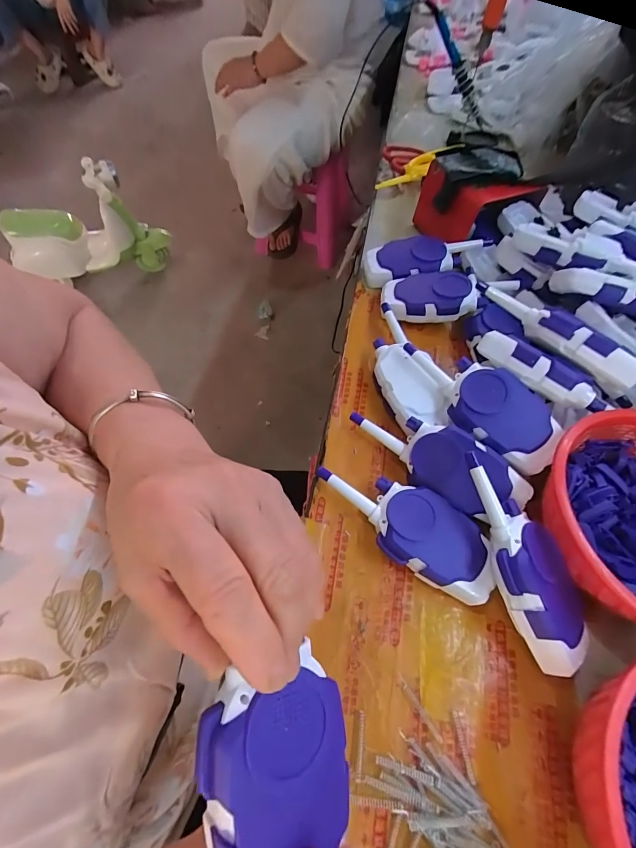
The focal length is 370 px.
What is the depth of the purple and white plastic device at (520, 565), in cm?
28.1
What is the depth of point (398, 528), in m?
0.306
